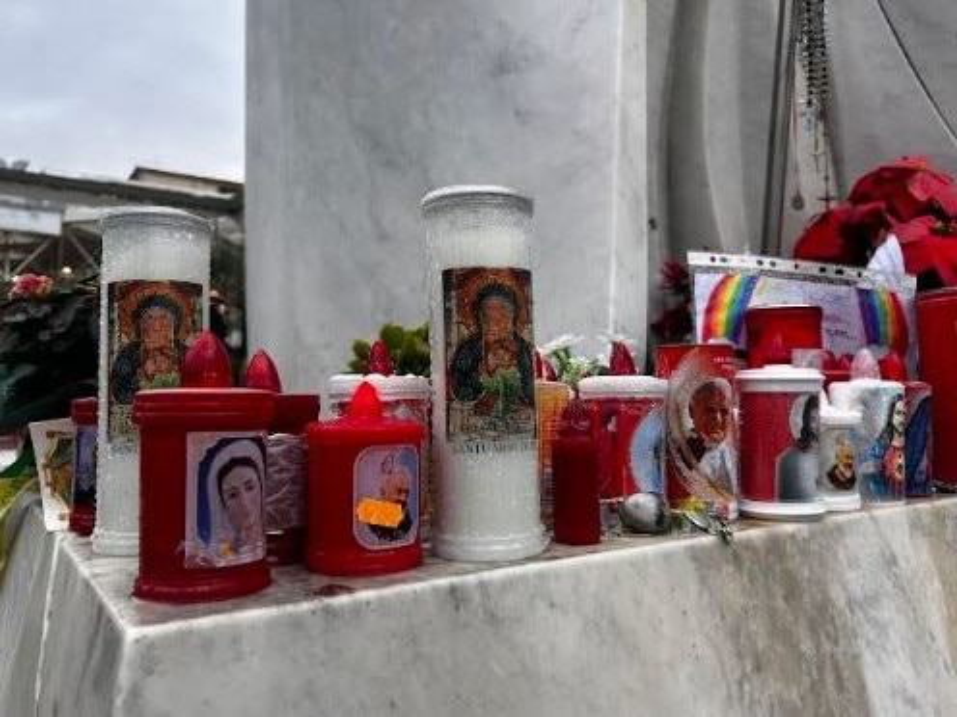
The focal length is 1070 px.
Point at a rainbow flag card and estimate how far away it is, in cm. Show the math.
Location: (805, 284)
Edge pixels: (691, 284), (913, 315)
Size in pixels = √((913 − 691)² + (315 − 284)²) = 224 px
Actual size ≈ 25.0 cm
Distance = focal length × actual size ÷ size in pixels = 1070 × 25.0 ÷ 224 = 119.4 cm
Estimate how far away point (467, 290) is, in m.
0.691
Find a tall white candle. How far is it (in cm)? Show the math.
Location: (481, 372)
Edge pixels: (477, 187), (489, 557)
Size in pixels = √((489 − 477)² + (557 − 187)²) = 370 px
Actual size ≈ 23.9 cm
Distance = focal length × actual size ÷ size in pixels = 1070 × 23.9 ÷ 370 = 69.1 cm
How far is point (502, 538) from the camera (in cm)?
67.6
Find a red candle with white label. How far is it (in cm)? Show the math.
Location: (201, 484)
Edge pixels: (197, 600), (207, 332)
Size in pixels = √((207 − 197)² + (600 − 332)²) = 268 px
Actual size ≈ 15.0 cm
Distance = focal length × actual size ÷ size in pixels = 1070 × 15.0 ÷ 268 = 59.9 cm
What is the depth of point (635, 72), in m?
1.304
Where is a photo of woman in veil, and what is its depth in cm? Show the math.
Location: (224, 500)
Edge pixels: (222, 565), (230, 436)
Size in pixels = √((230 − 222)² + (565 − 436)²) = 129 px
Actual size ≈ 7.3 cm
Distance = focal length × actual size ÷ size in pixels = 1070 × 7.3 ÷ 129 = 60.6 cm
